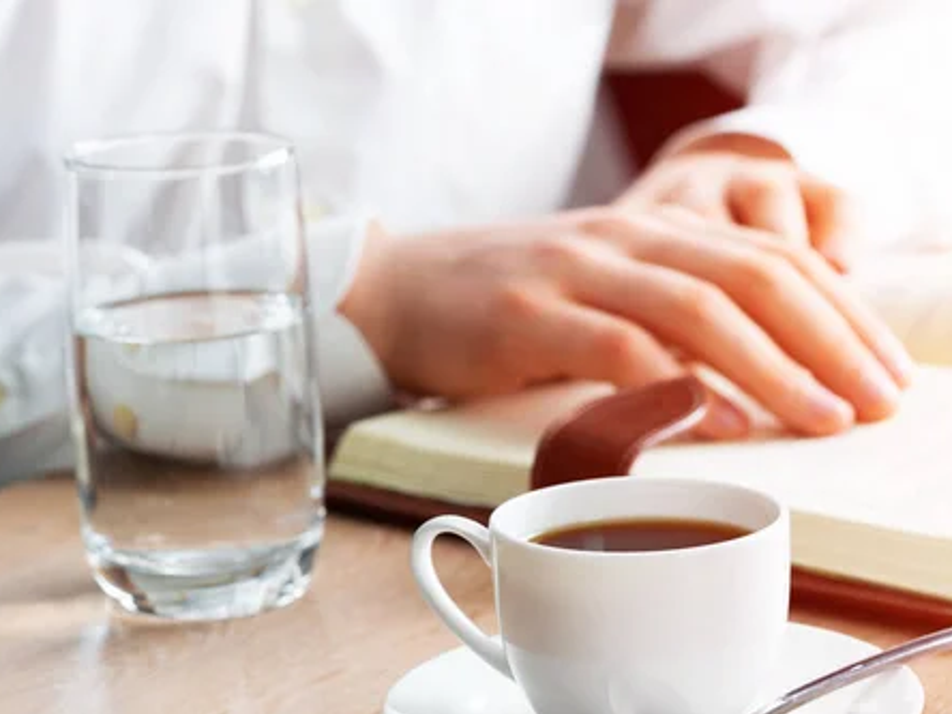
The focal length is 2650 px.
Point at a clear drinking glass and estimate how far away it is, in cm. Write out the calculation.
Location: (191, 374)
Endpoints: (174, 138), (209, 618)
Size in pixels = sqrt((209 - 174)^2 + (618 - 138)^2) = 481 px
Actual size ≈ 15.2 cm
Distance from the camera = focal length * actual size / size in pixels = 2650 * 15.2 / 481 = 83.7 cm
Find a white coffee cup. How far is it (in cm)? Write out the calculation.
Location: (627, 610)
Endpoints: (421, 584), (781, 631)
Size in pixels = sqrt((781 - 421)^2 + (631 - 584)^2) = 363 px
Actual size ≈ 9.3 cm
Distance from the camera = focal length * actual size / size in pixels = 2650 * 9.3 / 363 = 67.9 cm
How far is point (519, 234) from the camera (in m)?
1.019
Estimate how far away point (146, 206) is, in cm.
81.4
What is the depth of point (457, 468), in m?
0.918
